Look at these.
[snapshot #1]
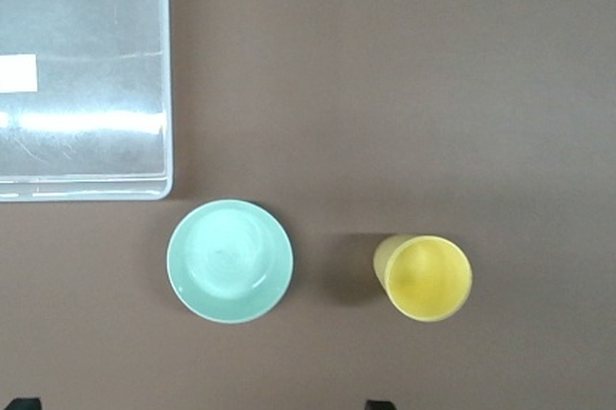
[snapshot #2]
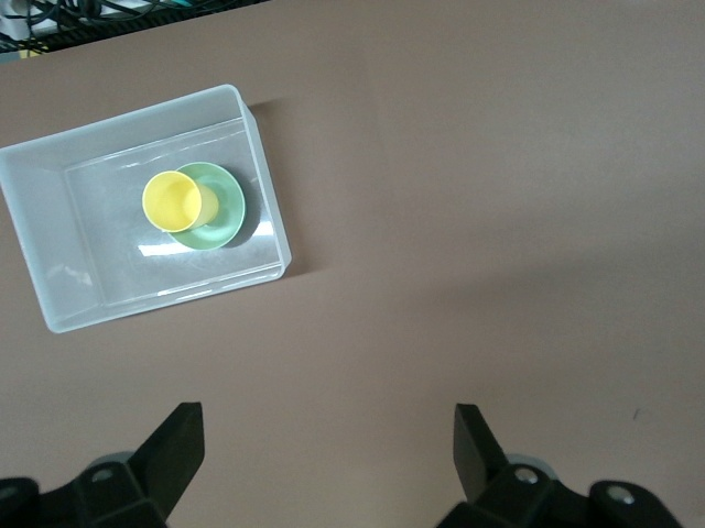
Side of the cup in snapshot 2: left.
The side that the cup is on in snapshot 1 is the right.
